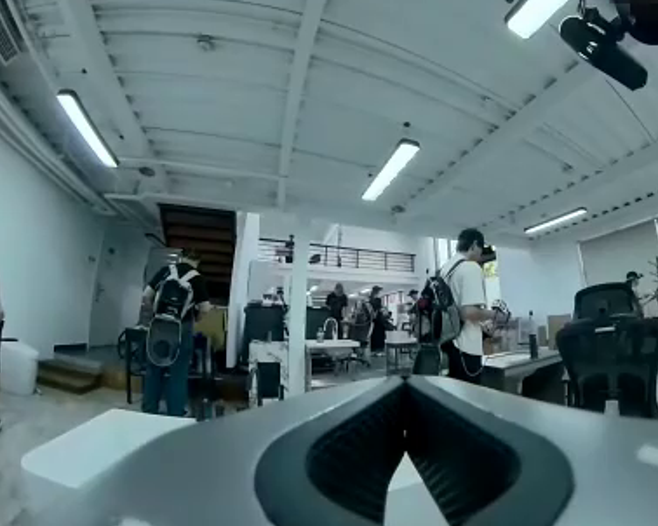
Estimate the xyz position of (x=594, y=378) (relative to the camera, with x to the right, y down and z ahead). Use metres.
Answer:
(1.241, 0.611, 0.806)

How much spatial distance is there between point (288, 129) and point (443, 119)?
147.5 cm

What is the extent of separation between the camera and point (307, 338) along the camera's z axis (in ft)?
12.940

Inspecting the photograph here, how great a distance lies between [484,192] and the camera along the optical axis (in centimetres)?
333.6

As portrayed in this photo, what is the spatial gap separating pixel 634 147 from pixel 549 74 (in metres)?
1.911

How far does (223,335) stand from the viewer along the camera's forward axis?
12.371 feet

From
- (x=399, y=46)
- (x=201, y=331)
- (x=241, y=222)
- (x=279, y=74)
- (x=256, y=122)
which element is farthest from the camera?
(x=241, y=222)

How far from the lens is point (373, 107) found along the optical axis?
216.0 centimetres

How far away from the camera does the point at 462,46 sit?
1.371m

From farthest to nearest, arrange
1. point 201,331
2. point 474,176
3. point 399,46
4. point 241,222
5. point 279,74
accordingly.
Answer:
point 241,222 → point 201,331 → point 474,176 → point 279,74 → point 399,46

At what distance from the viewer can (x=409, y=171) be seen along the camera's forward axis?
3105 millimetres

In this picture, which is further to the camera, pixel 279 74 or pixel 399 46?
pixel 279 74

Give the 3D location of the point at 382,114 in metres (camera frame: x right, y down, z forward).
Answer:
(0.438, -1.403, 2.229)

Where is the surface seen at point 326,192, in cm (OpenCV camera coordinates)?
(-6.2, -104.8, 390.9)

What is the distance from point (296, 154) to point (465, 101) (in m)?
1.947

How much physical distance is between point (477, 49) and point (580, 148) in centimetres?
196.7

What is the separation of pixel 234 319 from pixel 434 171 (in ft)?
11.580

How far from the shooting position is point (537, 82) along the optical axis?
56.60 inches

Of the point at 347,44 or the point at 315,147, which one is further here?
the point at 315,147

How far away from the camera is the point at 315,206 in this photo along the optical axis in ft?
13.761

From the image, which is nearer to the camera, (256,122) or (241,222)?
(256,122)

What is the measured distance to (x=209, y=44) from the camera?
5.391 ft

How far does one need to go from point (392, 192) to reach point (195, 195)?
9.497 ft
